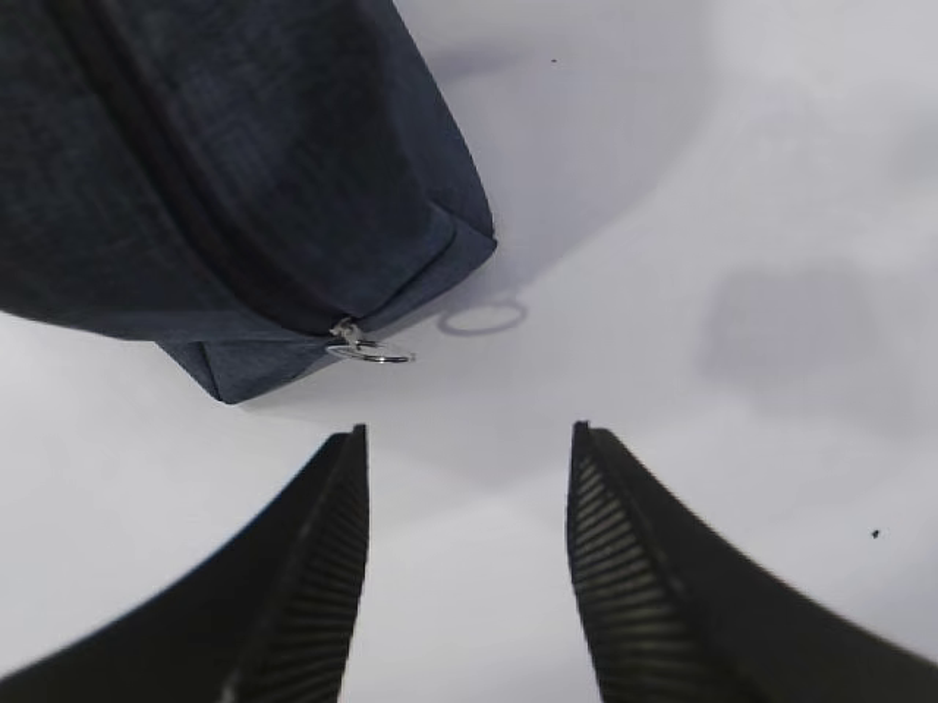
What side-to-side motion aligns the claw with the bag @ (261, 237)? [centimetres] Left: 4 centimetres.
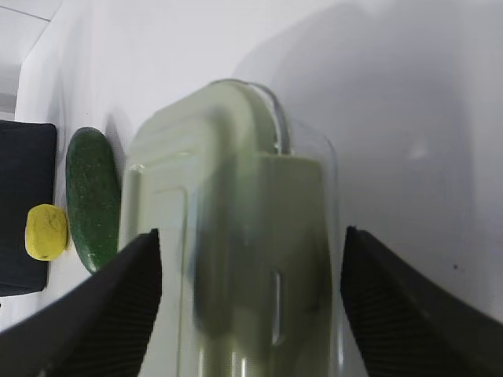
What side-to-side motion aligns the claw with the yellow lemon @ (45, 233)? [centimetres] Left: 23 centimetres.
